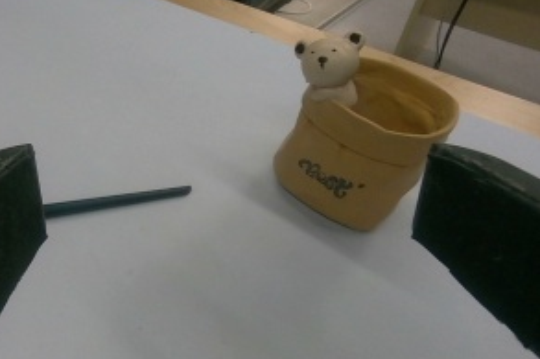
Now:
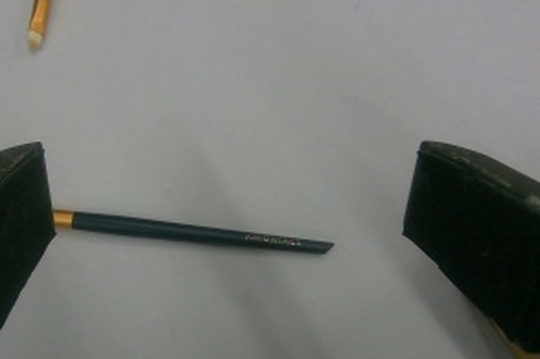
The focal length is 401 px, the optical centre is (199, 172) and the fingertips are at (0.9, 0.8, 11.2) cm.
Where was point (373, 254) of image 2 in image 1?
[218, 187]
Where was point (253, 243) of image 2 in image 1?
[141, 199]
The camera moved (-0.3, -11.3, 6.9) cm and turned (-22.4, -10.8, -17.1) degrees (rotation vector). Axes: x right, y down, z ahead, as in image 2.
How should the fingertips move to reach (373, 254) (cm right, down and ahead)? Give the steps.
Same point in image 1: (218, 187)
Lens distortion: small
With the camera's turn undone = (218, 187) rotated by (22.4, 10.8, 17.1) degrees = (318, 42)
Shift in y = 42 - 254 = -212 px
Pixels from centre = 42 - 172 = -130 px
Depth = (focal length * move down - pixels from centre * move ahead) / shift = (401 * (-11.3) - (-130) * 6.9) / (-212) = (-4531.3 - (-897)) / (-212) = -3634.3 / (-212) = 17.1 cm
Right of the camera = (x - centre x) * depth / focal length = (373 - 199) * 17.1 / 401 = 7.4 cm
Down from the camera = (y - centre y) * depth / focal length = (254 - 172) * 17.1 / 401 = 3.5 cm
Offset = (right, down, depth) - fingertips = (7.4, 3.5, 17.1) - (0.9, 0.8, 11.2) = (6.5, 2.7, 5.9) cm
Between the fingers? no
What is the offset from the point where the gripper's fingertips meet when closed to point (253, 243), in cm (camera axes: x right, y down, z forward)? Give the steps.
Same point in image 1: (141, 199)
Lens distortion: small
With the camera's turn undone = (141, 199) rotated by (22.4, 10.8, 17.1) degrees = (234, 32)
Shift in y = 32 - 243 = -211 px
Pixels from centre = 32 - 172 = -140 px
Depth = (focal length * move down - pixels from centre * move ahead) / shift = (401 * (-11.3) - (-140) * 6.9) / (-211) = (-4531.3 - (-966)) / (-211) = -3565.3 / (-211) = 16.9 cm
Right of the camera = (x - centre x) * depth / focal length = (253 - 199) * 16.9 / 401 = 2.3 cm
Down from the camera = (y - centre y) * depth / focal length = (243 - 172) * 16.9 / 401 = 3.0 cm
Offset = (right, down, depth) - fingertips = (2.3, 3.0, 16.9) - (0.9, 0.8, 11.2) = (1.4, 2.2, 5.7) cm
Between the fingers? no
